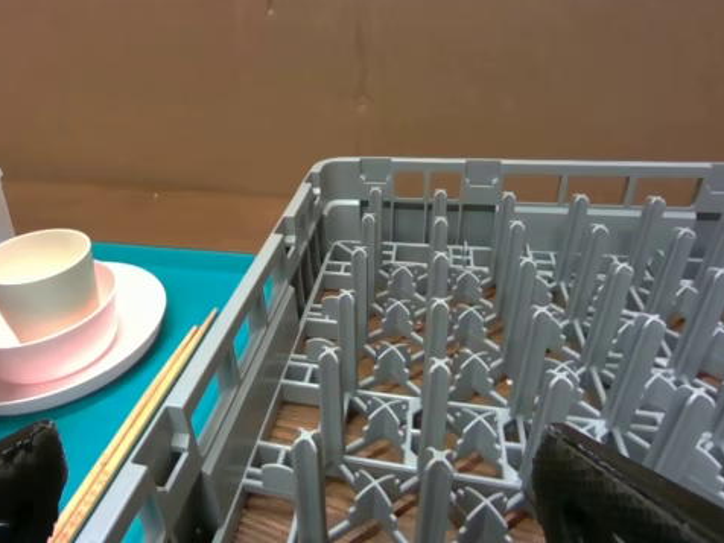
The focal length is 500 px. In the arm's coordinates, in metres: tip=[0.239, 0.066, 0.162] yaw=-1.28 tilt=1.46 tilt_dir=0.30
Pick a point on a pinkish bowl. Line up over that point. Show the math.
Pinkish bowl: pixel (29, 346)
Spot straight below the gripper: below the picture
Error right in the picture ≈ -0.190 m
Error up in the picture ≈ 0.191 m
Picture right, in the arm's axes = (cos(yaw), sin(yaw)) = (cos(-1.28), sin(-1.28)) = (0.287, -0.958)
Picture up, in the arm's axes = (-sin(yaw), cos(yaw)) = (0.958, 0.287)
Move = error right · picture right + error up · picture up = -0.190 · (0.287, -0.958) + 0.191 · (0.958, 0.287) = (0.128, 0.237) m
Target = tip + move = (0.239, 0.066) + (0.128, 0.237) = (0.367, 0.303) m
Distance to move = √(0.128² + 0.237²) = 0.269 m
Lined up before the move (within 0.02 m)? 0.269 ≥ 0.02, so no
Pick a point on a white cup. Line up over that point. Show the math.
White cup: pixel (37, 285)
Spot straight below the gripper: below the picture
Error right in the picture ≈ -0.177 m
Error up in the picture ≈ 0.203 m
Picture right, in the arm's axes = (cos(yaw), sin(yaw)) = (cos(-1.28), sin(-1.28)) = (0.287, -0.958)
Picture up, in the arm's axes = (-sin(yaw), cos(yaw)) = (0.958, 0.287)
Move = error right · picture right + error up · picture up = -0.177 · (0.287, -0.958) + 0.203 · (0.958, 0.287) = (0.144, 0.228) m
Target = tip + move = (0.239, 0.066) + (0.144, 0.228) = (0.383, 0.294) m
Distance to move = √(0.144² + 0.228²) = 0.270 m
Lined up before the move (within 0.02 m)? 0.270 ≥ 0.02, so no
